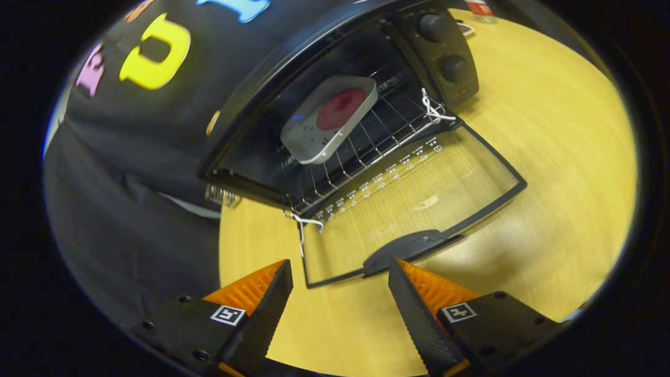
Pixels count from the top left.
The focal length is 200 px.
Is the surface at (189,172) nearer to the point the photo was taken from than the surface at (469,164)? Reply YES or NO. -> NO
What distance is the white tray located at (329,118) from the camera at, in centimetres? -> 29
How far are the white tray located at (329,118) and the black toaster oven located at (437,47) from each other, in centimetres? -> 20
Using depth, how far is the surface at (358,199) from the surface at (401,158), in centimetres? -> 8
